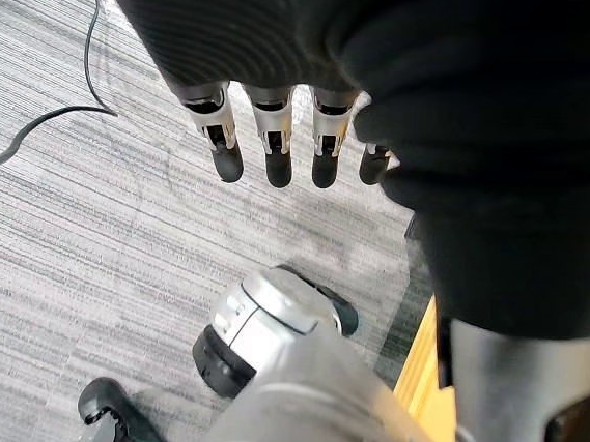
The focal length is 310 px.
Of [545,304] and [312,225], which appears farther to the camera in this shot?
[312,225]

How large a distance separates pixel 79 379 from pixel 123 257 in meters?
0.22

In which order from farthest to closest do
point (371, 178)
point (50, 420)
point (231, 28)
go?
point (50, 420) → point (371, 178) → point (231, 28)

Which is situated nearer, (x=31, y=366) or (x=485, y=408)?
(x=485, y=408)

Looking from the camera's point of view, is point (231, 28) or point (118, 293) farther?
point (118, 293)

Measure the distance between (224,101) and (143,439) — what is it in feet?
2.00

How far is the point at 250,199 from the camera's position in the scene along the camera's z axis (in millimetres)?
558

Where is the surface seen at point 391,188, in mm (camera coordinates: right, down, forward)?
(20, -7, 65)

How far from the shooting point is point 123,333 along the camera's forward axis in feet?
1.77

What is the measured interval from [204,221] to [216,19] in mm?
505

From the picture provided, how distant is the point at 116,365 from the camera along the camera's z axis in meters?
0.54

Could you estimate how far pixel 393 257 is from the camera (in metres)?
0.57

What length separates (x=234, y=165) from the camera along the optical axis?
0.17 metres

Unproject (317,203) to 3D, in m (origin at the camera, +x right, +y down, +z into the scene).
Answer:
(0.042, -0.031, 0.564)

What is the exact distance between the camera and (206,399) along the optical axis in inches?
21.19

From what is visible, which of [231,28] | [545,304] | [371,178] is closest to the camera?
[545,304]

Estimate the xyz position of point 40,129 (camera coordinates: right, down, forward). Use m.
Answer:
(-0.426, -0.152, 0.547)

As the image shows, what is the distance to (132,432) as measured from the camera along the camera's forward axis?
516mm

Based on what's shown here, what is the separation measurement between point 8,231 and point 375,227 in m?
0.63

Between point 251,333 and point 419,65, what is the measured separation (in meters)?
0.18

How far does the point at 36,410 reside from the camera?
0.52 metres

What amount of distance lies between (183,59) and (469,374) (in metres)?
0.10

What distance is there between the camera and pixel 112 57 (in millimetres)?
562
